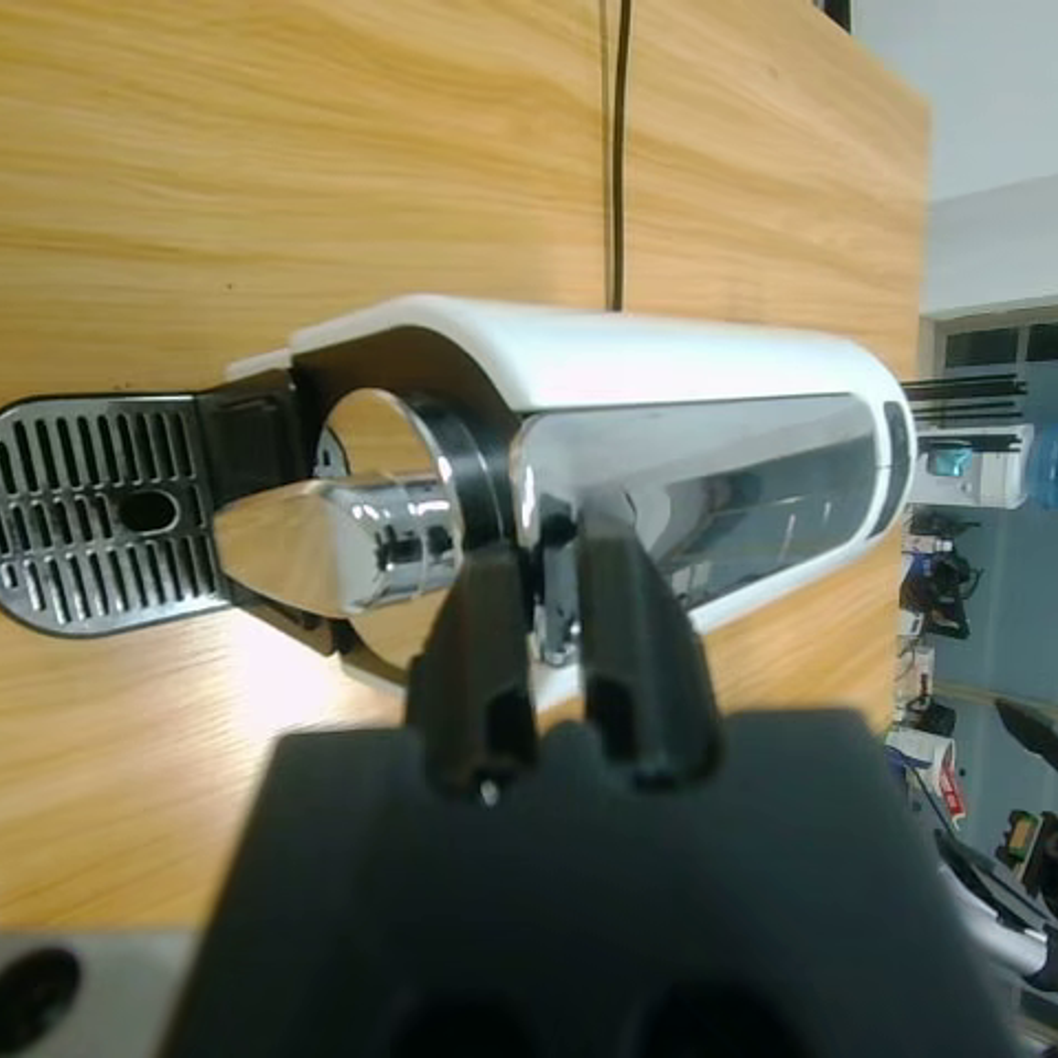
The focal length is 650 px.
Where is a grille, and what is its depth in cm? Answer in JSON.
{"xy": [82, 490], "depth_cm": 22.8}
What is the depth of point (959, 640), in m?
2.659
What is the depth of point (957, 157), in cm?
149.6
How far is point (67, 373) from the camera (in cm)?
24.1
